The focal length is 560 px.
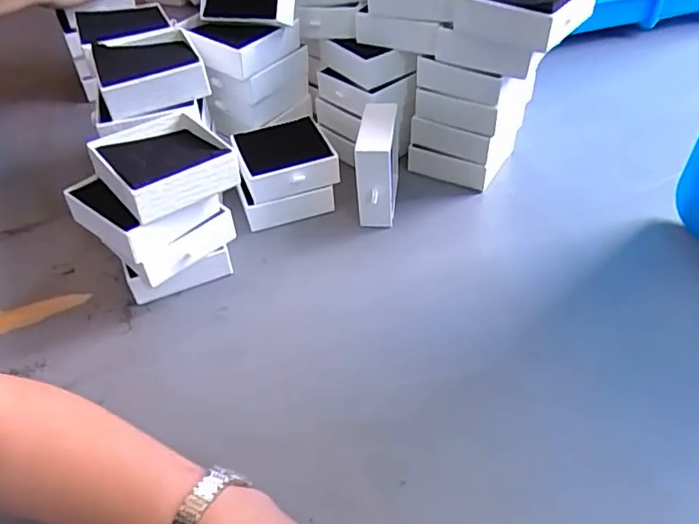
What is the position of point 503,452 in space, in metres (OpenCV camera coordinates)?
(0.102, 0.126, 0.377)

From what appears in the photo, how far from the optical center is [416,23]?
1.722 ft

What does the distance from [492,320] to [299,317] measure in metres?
0.157

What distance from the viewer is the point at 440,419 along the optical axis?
1.310ft

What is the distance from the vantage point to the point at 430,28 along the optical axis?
0.519 meters

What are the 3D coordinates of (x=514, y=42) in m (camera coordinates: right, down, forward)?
(0.137, -0.184, 0.475)

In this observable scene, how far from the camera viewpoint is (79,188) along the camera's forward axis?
457mm

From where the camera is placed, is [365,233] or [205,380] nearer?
[205,380]

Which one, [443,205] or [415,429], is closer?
[415,429]

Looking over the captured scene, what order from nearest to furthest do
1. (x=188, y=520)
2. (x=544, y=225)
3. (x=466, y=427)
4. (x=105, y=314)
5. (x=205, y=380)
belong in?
(x=188, y=520) < (x=466, y=427) < (x=205, y=380) < (x=105, y=314) < (x=544, y=225)

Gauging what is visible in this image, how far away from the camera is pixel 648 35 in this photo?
84.6 centimetres

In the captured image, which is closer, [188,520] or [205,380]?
[188,520]

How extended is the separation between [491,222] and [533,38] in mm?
167

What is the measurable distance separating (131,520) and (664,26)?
951mm

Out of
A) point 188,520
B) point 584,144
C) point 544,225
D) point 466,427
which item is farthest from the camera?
point 584,144

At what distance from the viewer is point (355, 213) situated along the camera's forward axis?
57.6 cm

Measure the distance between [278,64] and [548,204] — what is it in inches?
12.07

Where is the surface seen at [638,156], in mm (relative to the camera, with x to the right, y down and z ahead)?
(324, -119, 645)

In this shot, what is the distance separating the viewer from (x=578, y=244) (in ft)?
1.702

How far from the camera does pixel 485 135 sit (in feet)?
1.807

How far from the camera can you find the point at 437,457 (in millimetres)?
379

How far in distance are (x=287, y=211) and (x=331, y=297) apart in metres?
0.119

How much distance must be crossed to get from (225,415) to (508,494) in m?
0.199
